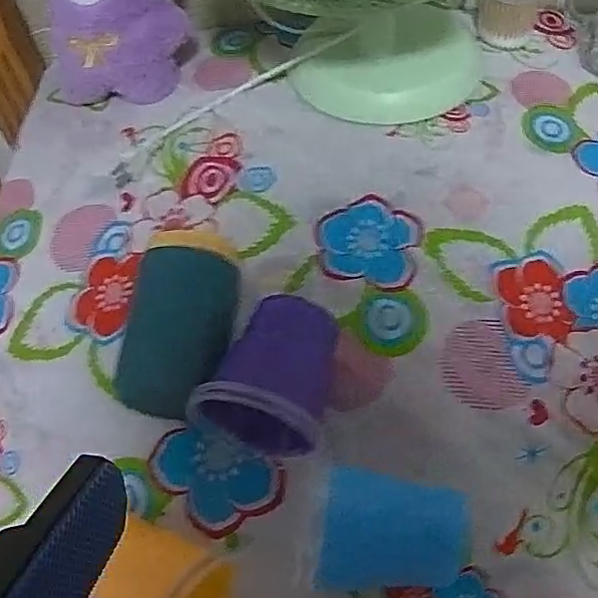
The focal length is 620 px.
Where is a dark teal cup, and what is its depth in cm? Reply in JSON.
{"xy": [174, 330], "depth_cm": 34.6}
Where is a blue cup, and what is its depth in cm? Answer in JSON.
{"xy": [389, 529], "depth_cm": 27.8}
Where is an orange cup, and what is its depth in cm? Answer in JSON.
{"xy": [169, 596], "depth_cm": 24.8}
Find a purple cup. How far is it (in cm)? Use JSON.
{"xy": [269, 375], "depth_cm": 31.6}
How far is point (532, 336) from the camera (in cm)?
39.8
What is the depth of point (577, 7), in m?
0.601
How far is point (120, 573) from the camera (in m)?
0.264
